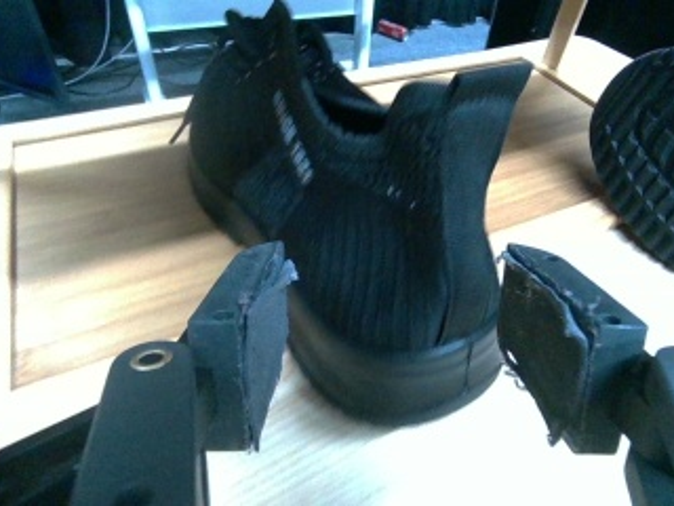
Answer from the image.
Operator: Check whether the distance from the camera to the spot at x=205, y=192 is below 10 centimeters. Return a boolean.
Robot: false
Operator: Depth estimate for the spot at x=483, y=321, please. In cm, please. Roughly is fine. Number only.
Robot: 16
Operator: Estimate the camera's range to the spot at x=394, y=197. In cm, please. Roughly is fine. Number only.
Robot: 15
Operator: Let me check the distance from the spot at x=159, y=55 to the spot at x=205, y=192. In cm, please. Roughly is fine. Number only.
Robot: 190
